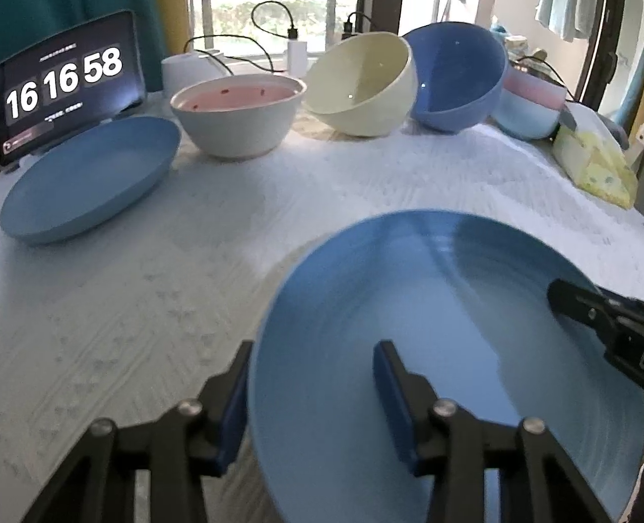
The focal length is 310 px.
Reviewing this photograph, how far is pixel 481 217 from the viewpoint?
16.6 cm

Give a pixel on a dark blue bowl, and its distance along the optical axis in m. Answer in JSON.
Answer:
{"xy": [458, 78], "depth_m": 0.321}

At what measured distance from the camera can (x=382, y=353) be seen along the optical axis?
0.109m

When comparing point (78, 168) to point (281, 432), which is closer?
point (281, 432)

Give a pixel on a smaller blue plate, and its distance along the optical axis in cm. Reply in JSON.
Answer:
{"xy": [90, 179], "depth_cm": 23.0}

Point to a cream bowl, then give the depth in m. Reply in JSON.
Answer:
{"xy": [362, 83], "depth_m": 0.304}

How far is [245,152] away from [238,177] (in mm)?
25

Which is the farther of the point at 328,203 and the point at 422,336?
the point at 328,203

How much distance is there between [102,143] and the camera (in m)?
0.261

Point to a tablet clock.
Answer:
(65, 83)

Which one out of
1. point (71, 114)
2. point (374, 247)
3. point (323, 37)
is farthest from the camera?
point (323, 37)

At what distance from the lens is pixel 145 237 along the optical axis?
18.4 centimetres

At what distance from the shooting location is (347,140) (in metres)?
0.287

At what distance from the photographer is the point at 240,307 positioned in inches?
6.06

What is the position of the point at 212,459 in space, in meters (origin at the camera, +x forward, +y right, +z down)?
(0.061, -0.027, 0.048)

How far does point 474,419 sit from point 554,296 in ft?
0.396

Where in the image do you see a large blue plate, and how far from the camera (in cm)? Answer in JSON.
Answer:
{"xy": [458, 345], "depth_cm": 14.0}

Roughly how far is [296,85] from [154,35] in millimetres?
281

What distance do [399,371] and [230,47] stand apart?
2.052 m

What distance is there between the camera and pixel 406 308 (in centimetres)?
15.2

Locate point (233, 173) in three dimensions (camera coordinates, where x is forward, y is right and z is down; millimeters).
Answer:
(238, -72, -72)

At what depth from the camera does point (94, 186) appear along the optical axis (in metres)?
0.222
